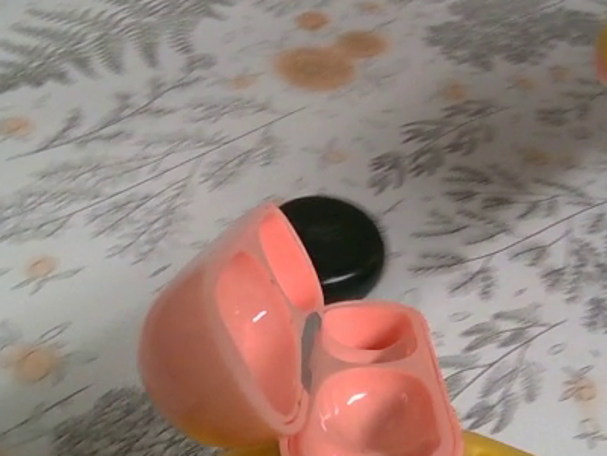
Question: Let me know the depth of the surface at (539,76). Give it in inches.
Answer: 13.4 in, roughly.

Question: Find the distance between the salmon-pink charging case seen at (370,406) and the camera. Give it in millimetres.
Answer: That's 74 mm.

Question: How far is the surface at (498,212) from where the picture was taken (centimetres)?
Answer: Its depth is about 25.6 cm.

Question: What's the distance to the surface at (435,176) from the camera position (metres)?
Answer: Somewhere near 0.272 m.

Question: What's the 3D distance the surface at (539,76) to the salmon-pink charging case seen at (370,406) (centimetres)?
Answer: roughly 31.8 cm

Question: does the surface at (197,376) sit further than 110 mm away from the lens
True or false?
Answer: False.

